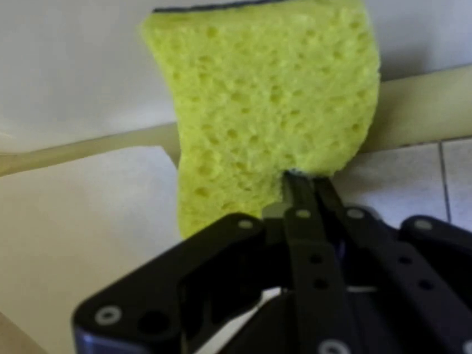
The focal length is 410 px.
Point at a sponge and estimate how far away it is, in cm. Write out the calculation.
Location: (269, 63)
Edges: (177, 122), (378, 83)
Apparent size = sqrt((378 - 177)^2 + (122 - 83)^2) = 205 px
Physical size ≈ 6.9 cm
Depth = focal length * physical size / apparent size = 410 * 6.9 / 205 = 13.8 cm
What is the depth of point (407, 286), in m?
0.088
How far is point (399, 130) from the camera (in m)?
0.158
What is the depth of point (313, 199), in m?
0.139
